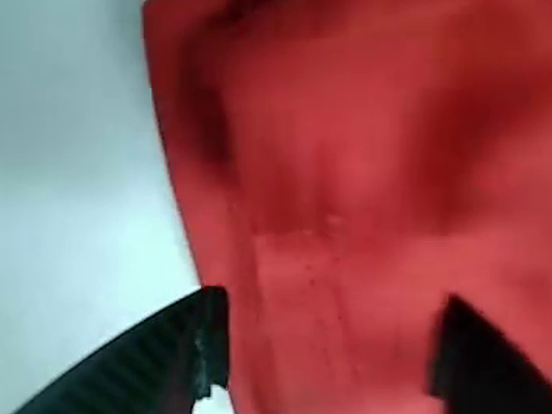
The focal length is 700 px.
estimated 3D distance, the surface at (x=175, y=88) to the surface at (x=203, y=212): 0.027 metres
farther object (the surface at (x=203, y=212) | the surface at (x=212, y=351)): The surface at (x=203, y=212)
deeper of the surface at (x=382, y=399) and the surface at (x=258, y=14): The surface at (x=382, y=399)
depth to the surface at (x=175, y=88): 0.137 metres
